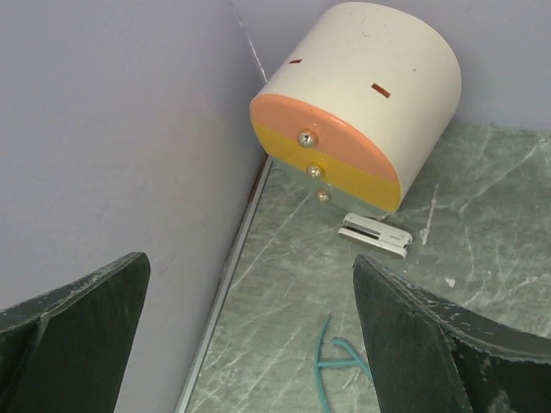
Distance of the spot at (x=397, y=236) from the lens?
57 centimetres
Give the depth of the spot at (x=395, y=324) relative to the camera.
11 centimetres
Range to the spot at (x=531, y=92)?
56 centimetres
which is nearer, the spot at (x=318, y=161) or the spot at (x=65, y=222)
The spot at (x=65, y=222)
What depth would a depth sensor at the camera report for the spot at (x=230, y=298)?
63 centimetres
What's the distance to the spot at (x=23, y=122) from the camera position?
31 centimetres
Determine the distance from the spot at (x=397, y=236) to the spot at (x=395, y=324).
48 centimetres
